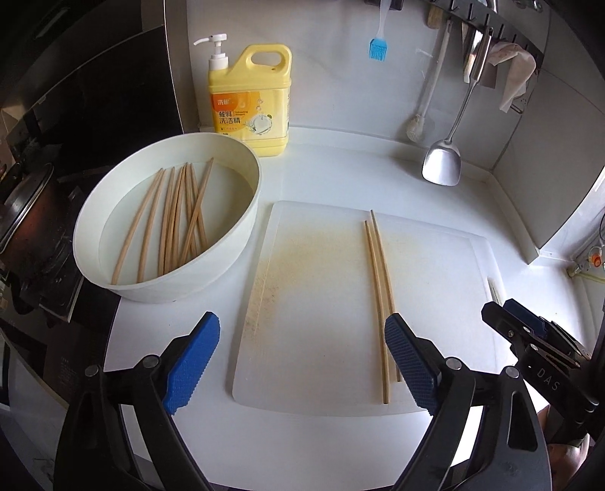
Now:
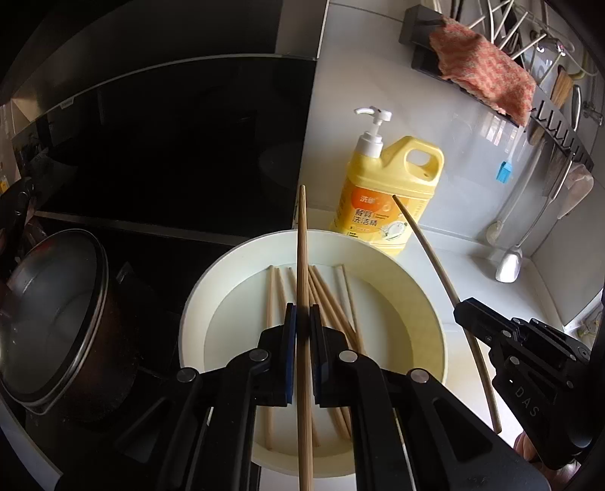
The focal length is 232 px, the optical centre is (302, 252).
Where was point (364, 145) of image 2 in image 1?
[211, 64]
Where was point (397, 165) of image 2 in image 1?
[240, 68]
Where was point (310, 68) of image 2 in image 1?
[162, 31]
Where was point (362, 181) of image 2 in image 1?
[214, 88]
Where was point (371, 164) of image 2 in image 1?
[217, 74]
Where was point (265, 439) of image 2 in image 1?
[113, 277]
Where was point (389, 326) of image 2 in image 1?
[236, 200]
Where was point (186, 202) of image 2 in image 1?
[118, 141]
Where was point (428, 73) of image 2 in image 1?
out of view
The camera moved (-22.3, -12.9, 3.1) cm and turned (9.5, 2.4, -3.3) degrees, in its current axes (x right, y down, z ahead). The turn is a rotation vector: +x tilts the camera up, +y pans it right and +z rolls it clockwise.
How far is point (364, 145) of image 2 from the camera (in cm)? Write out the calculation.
Match in image 1: (211, 64)
Lens distortion: too large to triangulate
Depth ≈ 26.9 cm
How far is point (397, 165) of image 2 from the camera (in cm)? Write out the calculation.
Match in image 1: (240, 68)
Lens distortion: too large to triangulate
Depth ≈ 27.8 cm
